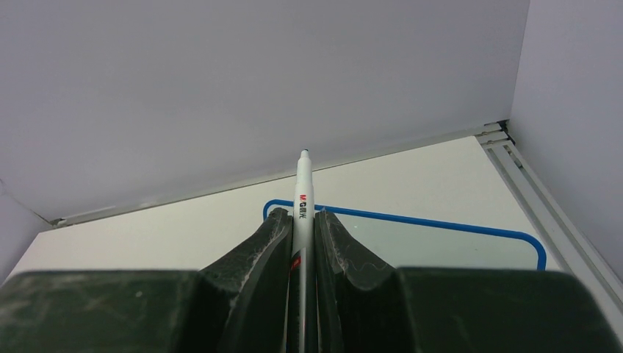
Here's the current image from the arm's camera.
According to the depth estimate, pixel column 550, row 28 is 0.46 m from the camera.
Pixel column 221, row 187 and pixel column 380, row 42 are 0.48 m apart.
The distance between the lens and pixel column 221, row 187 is 0.78 m.
